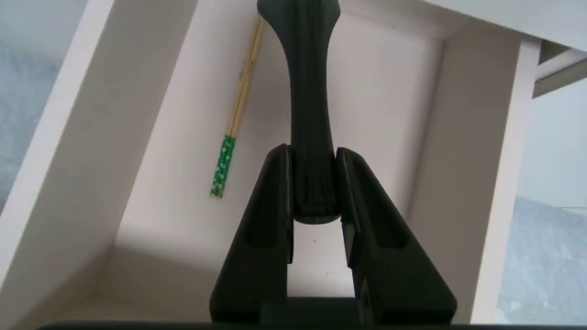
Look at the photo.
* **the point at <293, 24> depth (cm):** 15
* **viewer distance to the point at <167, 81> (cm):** 36
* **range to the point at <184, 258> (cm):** 34
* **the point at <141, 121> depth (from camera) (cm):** 32
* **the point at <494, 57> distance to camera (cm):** 27
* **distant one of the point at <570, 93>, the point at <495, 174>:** point at <570, 93>
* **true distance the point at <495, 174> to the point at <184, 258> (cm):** 32
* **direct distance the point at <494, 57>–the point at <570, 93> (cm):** 10
